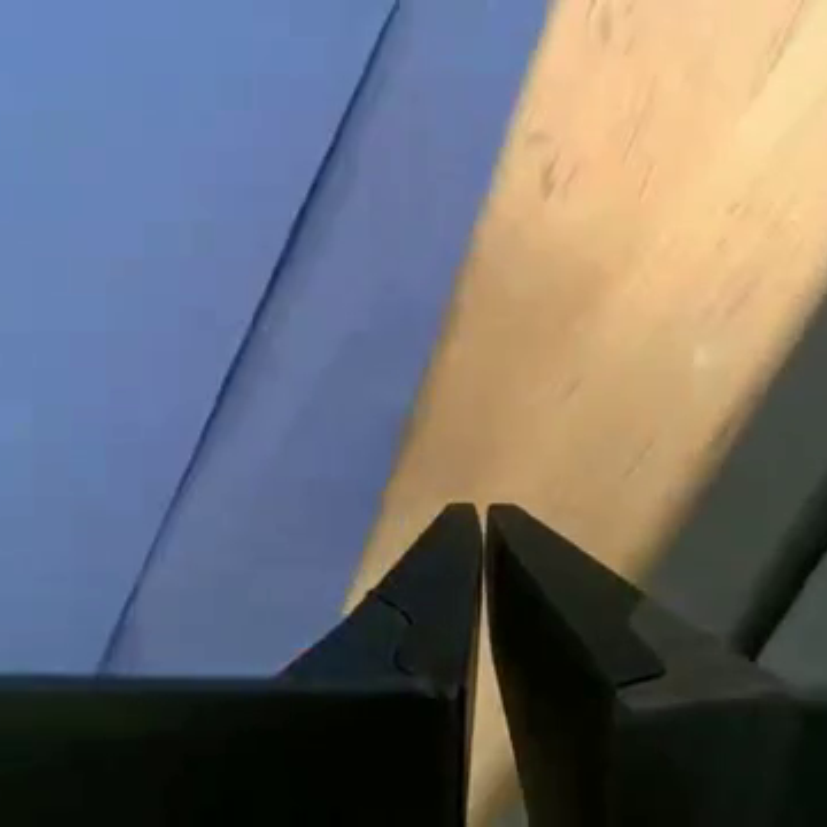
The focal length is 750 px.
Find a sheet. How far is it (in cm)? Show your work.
Location: (258, 547)
Opposite edges: (263, 308), (422, 375)
Size in the image = √((422 − 263)² + (375 − 308)²) = 173 px
Physical size ≈ 2.8 cm
Distance from the camera = focal length × physical size / size in the image = 750 × 2.8 / 173 = 12.1 cm
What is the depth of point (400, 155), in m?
0.116
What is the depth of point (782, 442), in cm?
11.9
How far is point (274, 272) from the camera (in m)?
0.121
